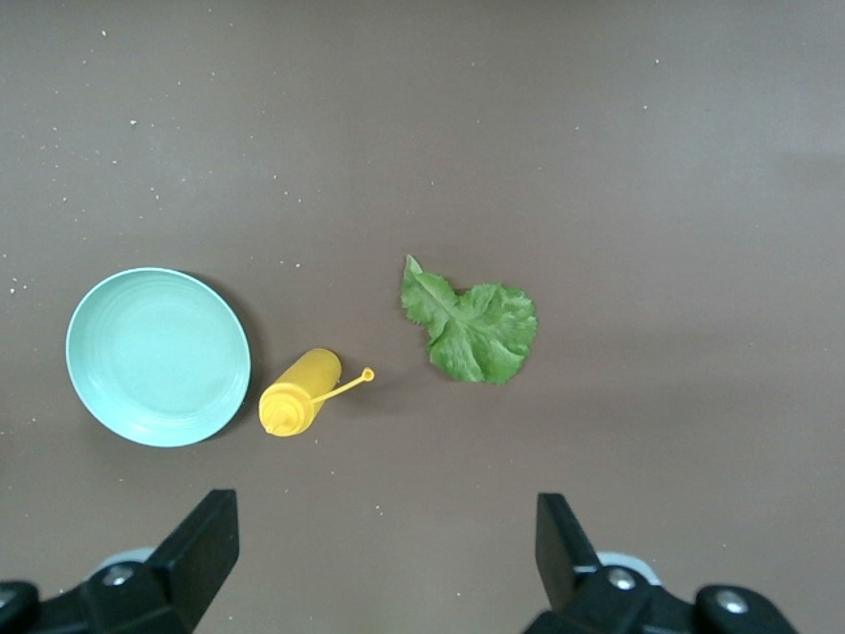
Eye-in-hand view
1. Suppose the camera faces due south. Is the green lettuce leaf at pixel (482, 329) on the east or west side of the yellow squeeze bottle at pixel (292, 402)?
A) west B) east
A
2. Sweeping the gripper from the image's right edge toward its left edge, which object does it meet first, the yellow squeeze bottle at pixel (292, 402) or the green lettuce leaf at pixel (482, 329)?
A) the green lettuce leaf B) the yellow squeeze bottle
A
